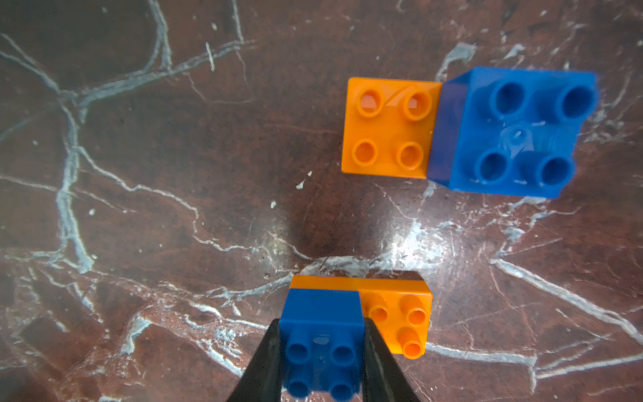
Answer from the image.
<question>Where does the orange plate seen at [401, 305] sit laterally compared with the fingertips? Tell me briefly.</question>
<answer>From here, 35 mm to the right.</answer>
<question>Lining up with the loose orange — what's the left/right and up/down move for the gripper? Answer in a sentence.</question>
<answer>The move is 24 mm to the right and 74 mm up.</answer>
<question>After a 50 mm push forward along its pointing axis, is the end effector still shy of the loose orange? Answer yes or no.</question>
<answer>No.</answer>
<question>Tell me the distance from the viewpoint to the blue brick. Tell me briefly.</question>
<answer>Its depth is about 83 mm.</answer>
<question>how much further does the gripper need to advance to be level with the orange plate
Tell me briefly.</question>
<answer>5 mm in the pointing direction.</answer>
